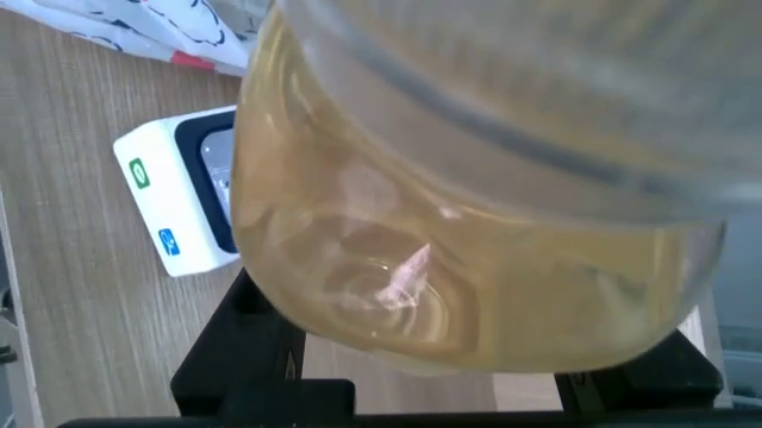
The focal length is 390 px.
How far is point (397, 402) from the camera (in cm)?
40.8
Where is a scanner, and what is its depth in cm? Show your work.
Pixel: (179, 195)
Edge pixels: (171, 116), (200, 273)
Apparent span = sqrt((200 - 171)**2 + (273 - 116)**2) = 160 px
Real span ~ 9.2 cm
Distance = focal length * real span / apparent span = 390 * 9.2 / 160 = 22.4 cm
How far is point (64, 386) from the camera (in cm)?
21.3
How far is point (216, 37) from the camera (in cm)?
21.1
